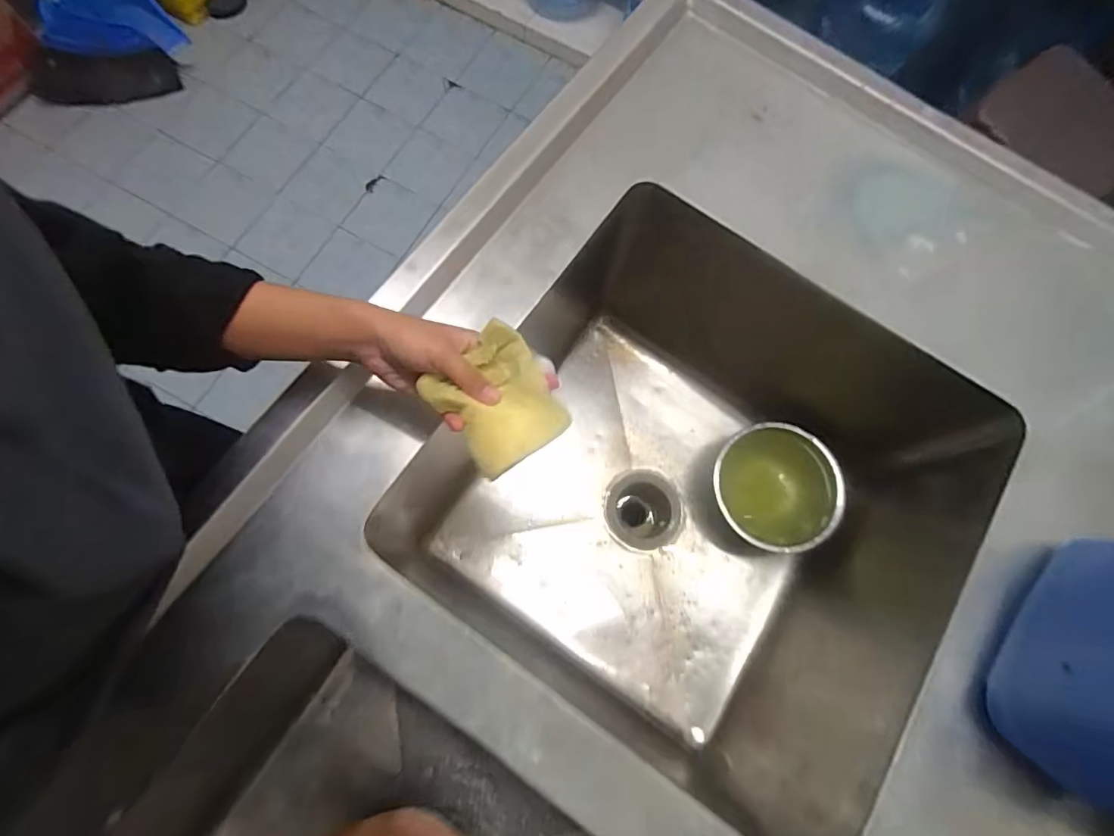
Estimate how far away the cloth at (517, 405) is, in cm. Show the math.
Edge pixels: (479, 332), (560, 435)
Real size ~ 9.0 cm
Size in pixels = sqrt((560 - 479)**2 + (435 - 332)**2) = 131 px
Focal length ~ 520 px
Distance from the camera = focal length * real size / size in pixels = 520 * 9.0 / 131 = 35.7 cm
